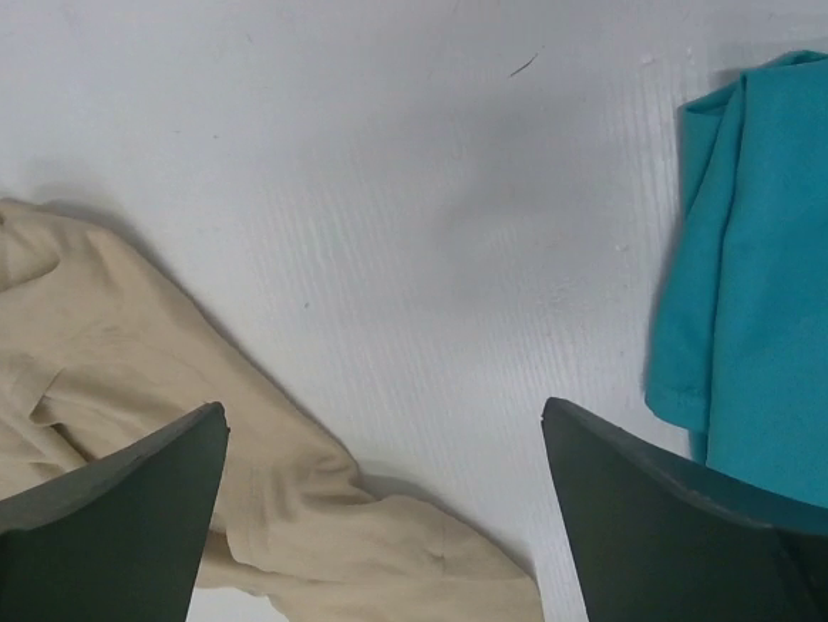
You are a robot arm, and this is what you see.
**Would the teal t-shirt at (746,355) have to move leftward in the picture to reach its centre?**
yes

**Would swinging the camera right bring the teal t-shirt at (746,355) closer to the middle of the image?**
yes

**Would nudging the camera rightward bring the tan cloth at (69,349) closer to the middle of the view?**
no

